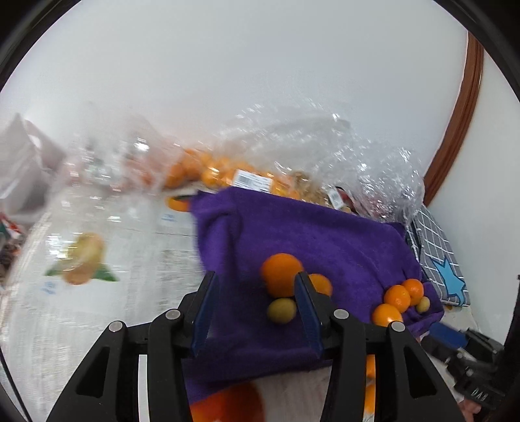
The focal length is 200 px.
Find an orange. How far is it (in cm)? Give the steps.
Position in the image: (279, 270)
Endpoints: (271, 296), (287, 254)
Size in the image = sqrt((287 - 271)**2 + (296 - 254)**2) = 45 px
Physical size ~ 4.1 cm
Distance = focal length * physical size / size in the image = 200 * 4.1 / 45 = 18.2 cm
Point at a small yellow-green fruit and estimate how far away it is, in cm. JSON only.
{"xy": [282, 309], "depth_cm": 15.7}
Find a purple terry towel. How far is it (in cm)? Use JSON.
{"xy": [242, 226], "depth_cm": 24.8}
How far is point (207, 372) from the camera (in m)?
0.093
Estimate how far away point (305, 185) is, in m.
0.345
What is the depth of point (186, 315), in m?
0.075
